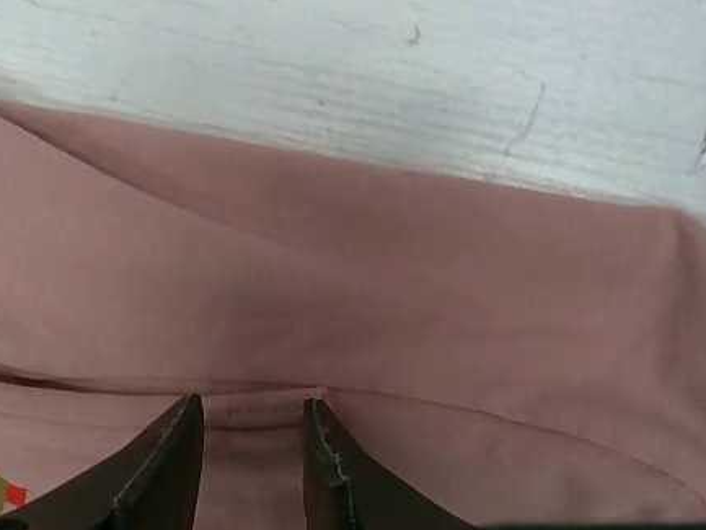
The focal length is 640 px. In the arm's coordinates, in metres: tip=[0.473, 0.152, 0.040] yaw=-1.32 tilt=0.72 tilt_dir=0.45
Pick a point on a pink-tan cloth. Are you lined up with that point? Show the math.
Pink-tan cloth: pixel (25, 276)
Where the gripper would land if lowered straight down: (261, 400)
Gap right in the picture ≈ -0.061 m
Gap up in the picture ≈ 0.030 m
Picture right, in the arm's axes = (cos(yaw), sin(yaw)) = (cos(-1.32), sin(-1.32)) = (0.248, -0.969)
Picture up, in the arm's axes = (-sin(yaw), cos(yaw)) = (0.969, 0.248)
Move = gap right × picture right + gap up × picture up = -0.061 × (0.248, -0.969) + 0.030 × (0.969, 0.248) = (0.014, 0.067) m
Goal = tip + move = (0.473, 0.152) + (0.014, 0.067) = (0.487, 0.219) m
Distance to move = √(0.014² + 0.067²) = 0.068 m
Lined up (within 0.02 m)? 0.068 ≥ 0.02, so no
